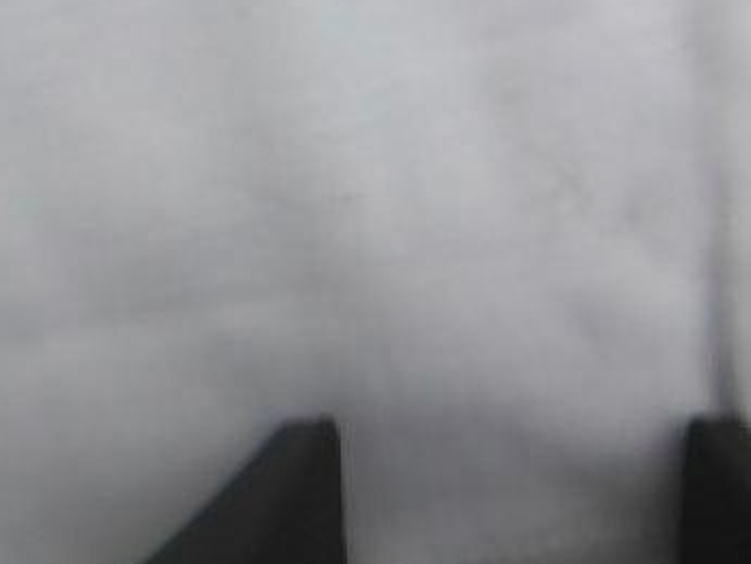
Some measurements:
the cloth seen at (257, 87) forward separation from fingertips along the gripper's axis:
0.5 centimetres
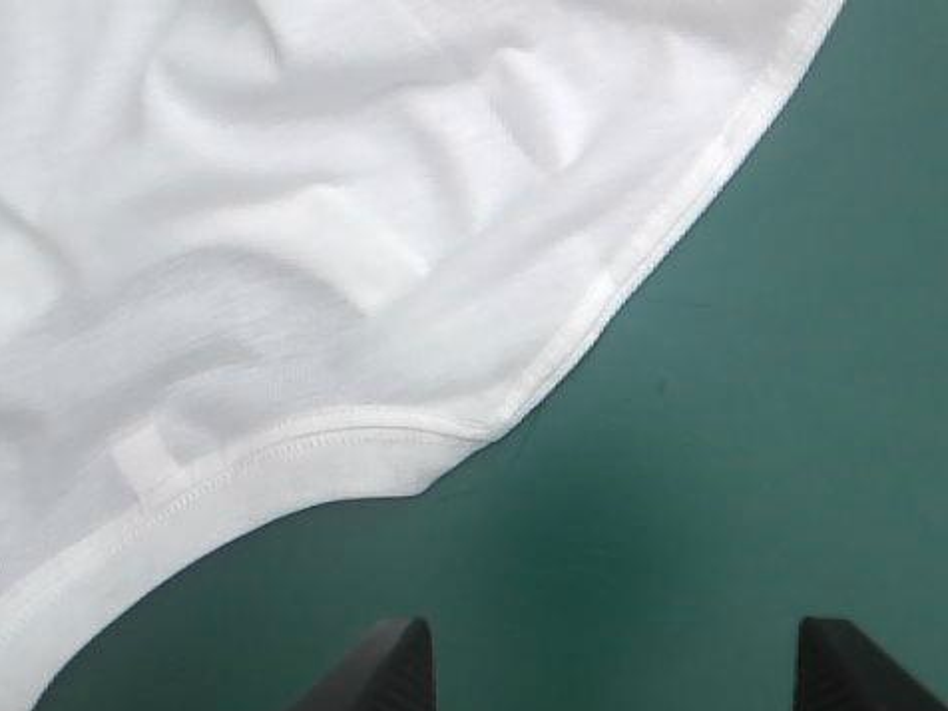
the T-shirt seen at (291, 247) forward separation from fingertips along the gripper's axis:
17.3 centimetres
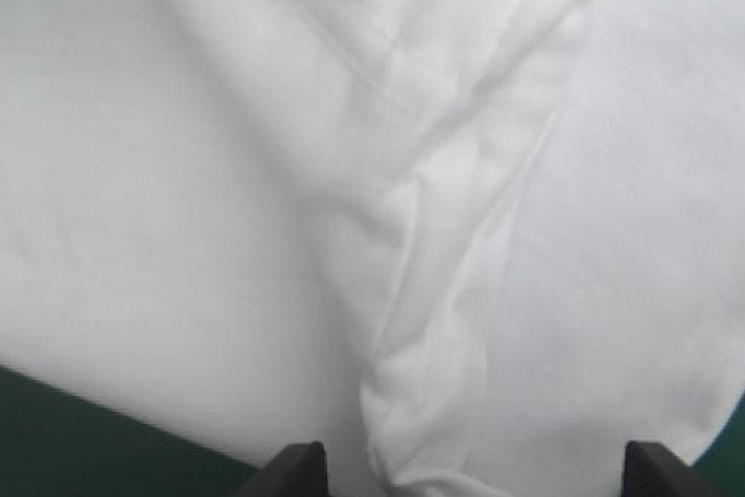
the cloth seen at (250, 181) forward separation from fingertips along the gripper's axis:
3.0 centimetres
